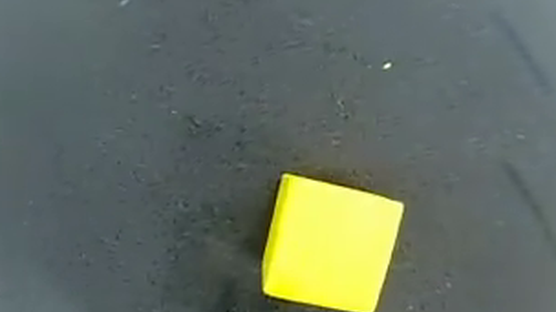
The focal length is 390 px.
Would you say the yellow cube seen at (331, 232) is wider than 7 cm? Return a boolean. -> false
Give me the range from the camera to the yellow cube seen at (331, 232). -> roughly 9.2 cm
